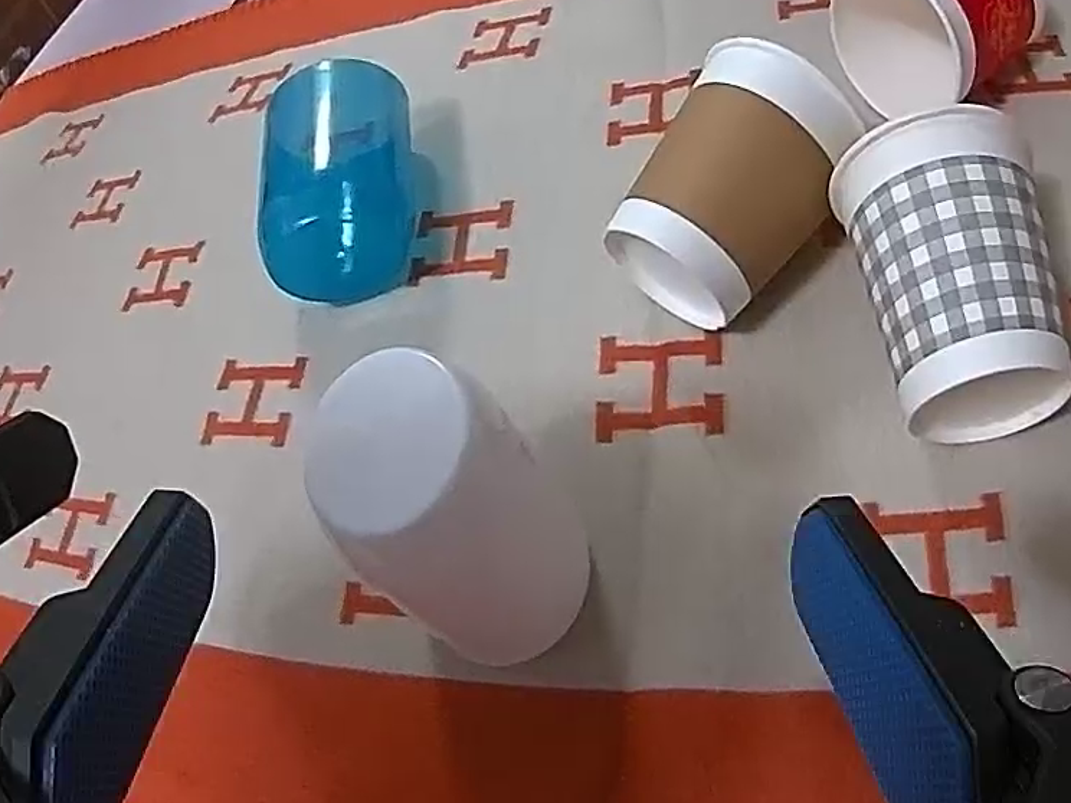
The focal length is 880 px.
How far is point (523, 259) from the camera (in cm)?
36.4
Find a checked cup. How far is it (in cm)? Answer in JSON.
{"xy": [960, 269], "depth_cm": 22.3}
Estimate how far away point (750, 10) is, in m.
0.42
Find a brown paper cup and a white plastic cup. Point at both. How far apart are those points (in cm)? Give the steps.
Brown paper cup: pixel (730, 183), depth ≈ 27.9 cm
White plastic cup: pixel (449, 507), depth ≈ 20.1 cm
Offset in the image plane ≈ 12.1 cm
Depth offset = 27.9 - 20.1 = 7.8 cm
Total distance = sqrt(offset in the image plane^2 + depth offset^2) = sqrt(12.1^2 + 7.8^2) = 14.4 cm
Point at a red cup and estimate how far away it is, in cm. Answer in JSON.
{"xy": [939, 17], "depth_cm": 28.7}
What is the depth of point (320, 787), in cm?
24.8
